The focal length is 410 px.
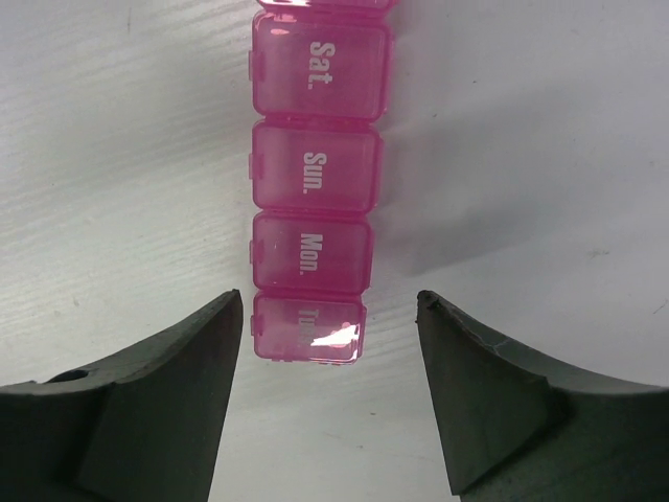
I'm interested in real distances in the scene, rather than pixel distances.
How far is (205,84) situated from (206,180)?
0.107ft

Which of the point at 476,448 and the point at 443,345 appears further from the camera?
the point at 443,345

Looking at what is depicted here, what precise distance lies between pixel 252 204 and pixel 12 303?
0.113 metres

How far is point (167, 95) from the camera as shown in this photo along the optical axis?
0.138 m

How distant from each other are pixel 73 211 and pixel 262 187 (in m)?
0.082

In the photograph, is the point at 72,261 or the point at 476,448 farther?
the point at 72,261

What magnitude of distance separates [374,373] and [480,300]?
0.055 metres

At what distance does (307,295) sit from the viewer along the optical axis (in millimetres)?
139

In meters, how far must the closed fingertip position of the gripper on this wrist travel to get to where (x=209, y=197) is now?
0.058

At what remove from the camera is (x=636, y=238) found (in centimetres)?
15.3

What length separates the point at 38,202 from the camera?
0.501ft

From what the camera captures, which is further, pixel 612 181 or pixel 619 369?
pixel 619 369

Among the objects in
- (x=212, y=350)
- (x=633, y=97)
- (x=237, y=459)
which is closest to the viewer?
(x=212, y=350)

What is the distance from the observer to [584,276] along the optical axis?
0.523ft

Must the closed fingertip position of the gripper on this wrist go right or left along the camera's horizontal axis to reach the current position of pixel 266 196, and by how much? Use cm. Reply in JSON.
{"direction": "left", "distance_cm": 2.0}

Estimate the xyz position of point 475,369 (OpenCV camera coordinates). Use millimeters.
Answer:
(31, 26, 90)

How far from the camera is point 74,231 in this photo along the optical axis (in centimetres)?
15.7

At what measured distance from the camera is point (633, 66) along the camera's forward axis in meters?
0.132

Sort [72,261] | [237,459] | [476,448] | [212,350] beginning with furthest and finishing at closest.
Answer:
[237,459] → [72,261] → [212,350] → [476,448]

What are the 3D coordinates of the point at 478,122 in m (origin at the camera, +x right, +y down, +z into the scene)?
(0.049, -0.044, 0.139)

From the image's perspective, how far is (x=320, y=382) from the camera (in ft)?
0.591

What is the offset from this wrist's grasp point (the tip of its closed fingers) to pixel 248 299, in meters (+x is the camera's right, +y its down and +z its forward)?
(-0.033, 0.002, 0.016)

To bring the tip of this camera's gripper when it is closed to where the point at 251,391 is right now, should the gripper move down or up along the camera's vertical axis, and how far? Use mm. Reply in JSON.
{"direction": "down", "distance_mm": 46}

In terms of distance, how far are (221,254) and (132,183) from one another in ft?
0.135

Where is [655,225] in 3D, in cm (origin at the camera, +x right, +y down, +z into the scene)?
(12.0, -1.0, 15.1)

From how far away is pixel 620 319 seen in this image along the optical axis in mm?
166

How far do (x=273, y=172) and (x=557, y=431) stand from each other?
0.097 m
